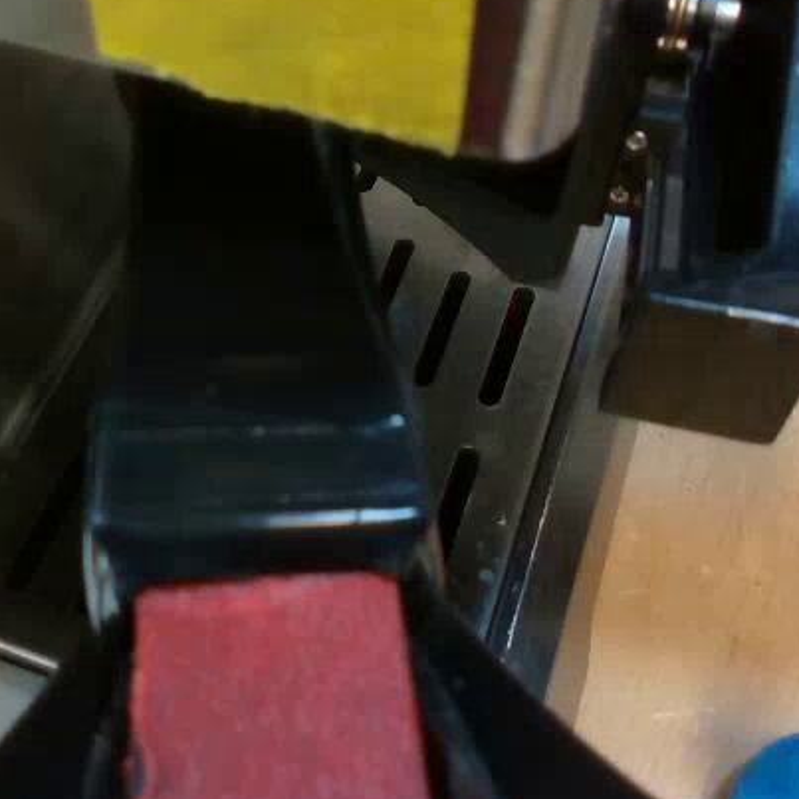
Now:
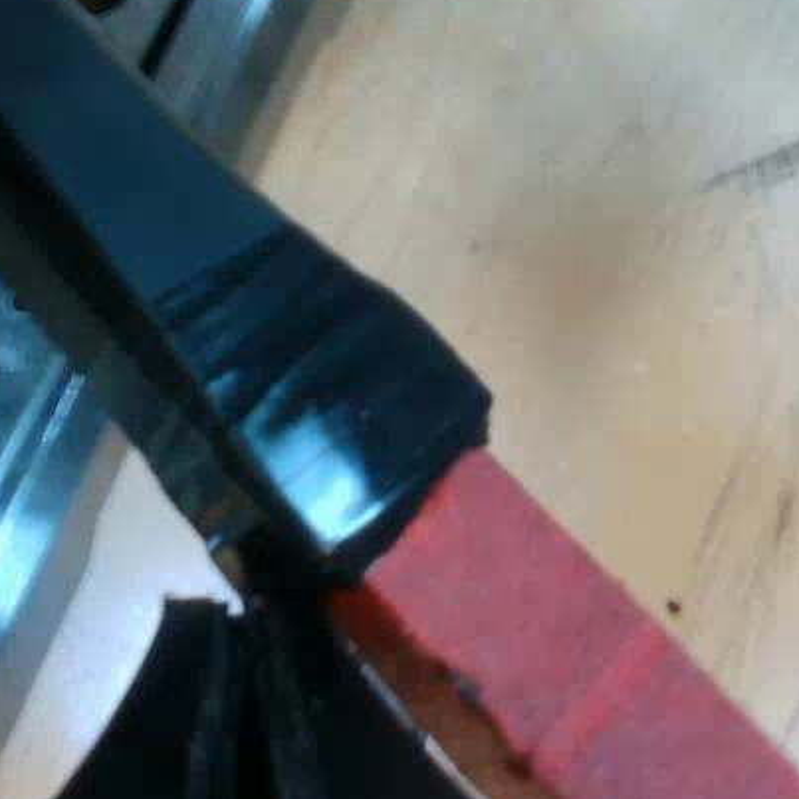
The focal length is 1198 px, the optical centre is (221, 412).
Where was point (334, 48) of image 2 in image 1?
hidden
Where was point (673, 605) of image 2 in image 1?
out of view
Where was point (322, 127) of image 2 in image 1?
hidden
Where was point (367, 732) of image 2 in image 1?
on the gripper
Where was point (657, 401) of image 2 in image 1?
out of view
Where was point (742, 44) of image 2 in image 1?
out of view
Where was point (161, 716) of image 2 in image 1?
on the gripper
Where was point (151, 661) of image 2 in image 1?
on the gripper
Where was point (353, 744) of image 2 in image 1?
on the gripper
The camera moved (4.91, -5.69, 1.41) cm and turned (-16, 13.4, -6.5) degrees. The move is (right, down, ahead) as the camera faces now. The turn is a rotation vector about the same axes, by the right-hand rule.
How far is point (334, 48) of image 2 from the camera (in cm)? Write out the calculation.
Match in image 1: hidden, so can't triangulate
Estimated depth ≈ 36.9 cm
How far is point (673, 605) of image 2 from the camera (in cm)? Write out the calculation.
Match in image 1: out of view, so can't triangulate
Estimated depth ≈ 32.7 cm
